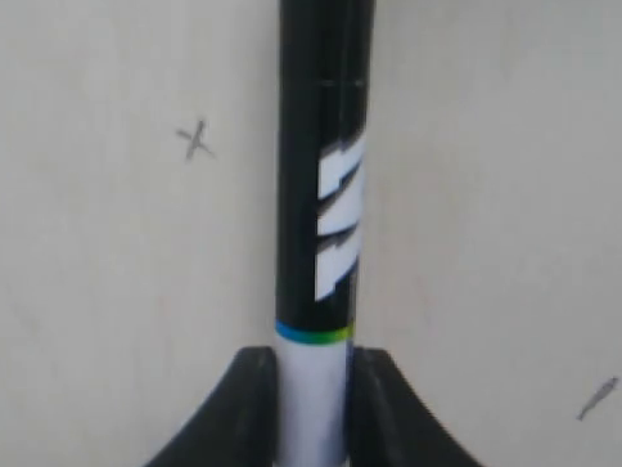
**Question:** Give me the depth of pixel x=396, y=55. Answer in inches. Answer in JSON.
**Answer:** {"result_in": 4.7}

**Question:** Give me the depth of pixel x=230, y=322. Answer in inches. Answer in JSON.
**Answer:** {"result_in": 5.8}

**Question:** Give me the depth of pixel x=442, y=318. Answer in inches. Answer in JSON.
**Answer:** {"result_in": 5.5}

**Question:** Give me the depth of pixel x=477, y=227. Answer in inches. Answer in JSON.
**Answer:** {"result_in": 5.2}

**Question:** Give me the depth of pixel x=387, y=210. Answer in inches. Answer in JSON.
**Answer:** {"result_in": 5.2}

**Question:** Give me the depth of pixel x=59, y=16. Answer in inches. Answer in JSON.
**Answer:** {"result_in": 4.9}

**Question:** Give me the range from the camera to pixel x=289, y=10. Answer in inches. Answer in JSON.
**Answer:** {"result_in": 3.7}

